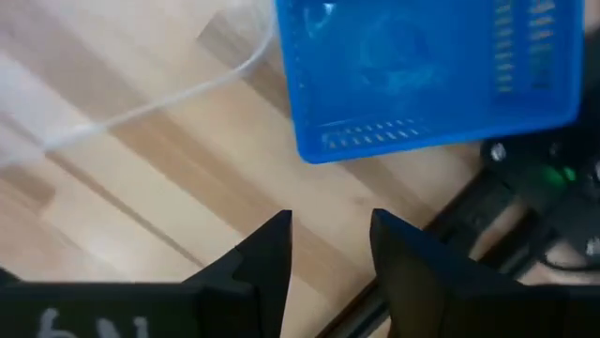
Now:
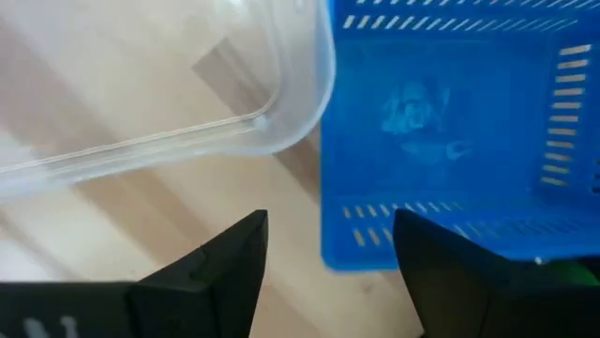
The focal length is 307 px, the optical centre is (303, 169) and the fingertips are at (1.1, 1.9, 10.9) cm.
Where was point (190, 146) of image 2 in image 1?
[190, 90]
